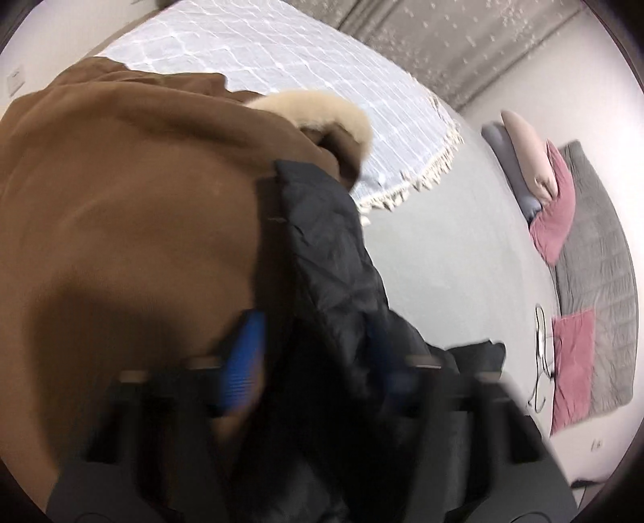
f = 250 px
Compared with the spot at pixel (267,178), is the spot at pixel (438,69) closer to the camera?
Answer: no
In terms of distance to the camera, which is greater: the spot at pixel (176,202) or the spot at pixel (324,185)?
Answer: the spot at pixel (324,185)
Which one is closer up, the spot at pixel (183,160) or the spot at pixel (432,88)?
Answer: the spot at pixel (183,160)
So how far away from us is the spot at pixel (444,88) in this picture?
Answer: 1487 mm
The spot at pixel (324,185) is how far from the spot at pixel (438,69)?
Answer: 2090 mm
